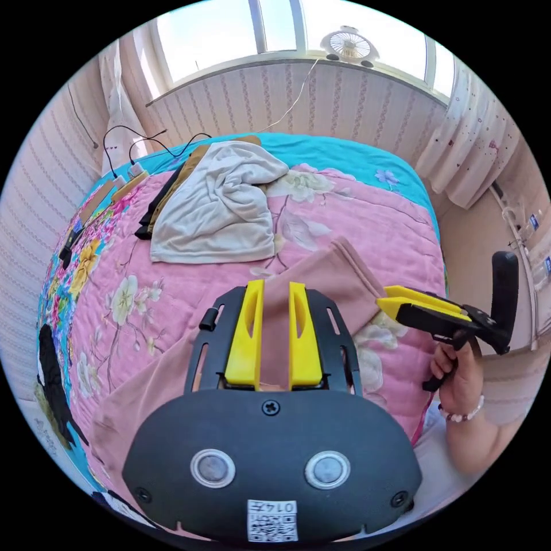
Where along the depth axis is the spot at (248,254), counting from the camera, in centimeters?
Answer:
Roughly 25.4 centimeters
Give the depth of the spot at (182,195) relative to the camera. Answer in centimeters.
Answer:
Roughly 26.5 centimeters
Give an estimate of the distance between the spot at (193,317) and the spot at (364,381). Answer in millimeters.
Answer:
Roughly 262 millimeters
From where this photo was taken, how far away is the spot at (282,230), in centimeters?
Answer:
Roughly 26.7 centimeters
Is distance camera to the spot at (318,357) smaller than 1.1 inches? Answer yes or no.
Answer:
No
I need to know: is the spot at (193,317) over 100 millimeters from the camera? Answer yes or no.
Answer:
Yes
